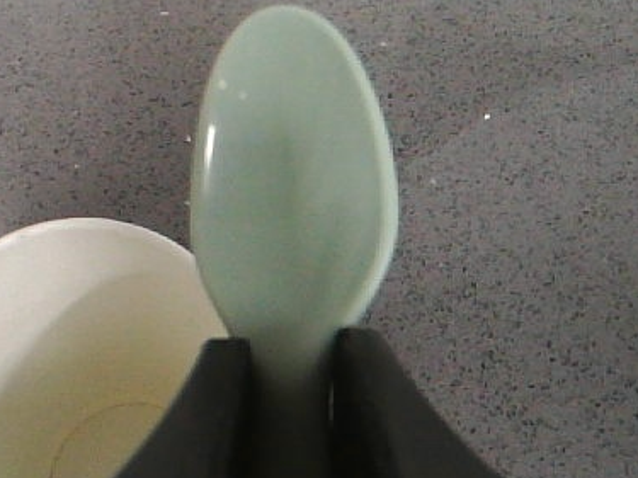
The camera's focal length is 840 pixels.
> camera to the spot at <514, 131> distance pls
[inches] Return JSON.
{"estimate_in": 16.6}
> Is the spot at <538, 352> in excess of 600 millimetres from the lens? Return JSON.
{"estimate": false}
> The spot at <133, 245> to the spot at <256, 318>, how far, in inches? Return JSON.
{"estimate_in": 4.2}
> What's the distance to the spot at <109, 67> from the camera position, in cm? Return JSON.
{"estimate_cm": 42.7}
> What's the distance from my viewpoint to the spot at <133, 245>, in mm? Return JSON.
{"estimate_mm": 217}
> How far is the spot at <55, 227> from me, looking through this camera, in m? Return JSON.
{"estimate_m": 0.211}
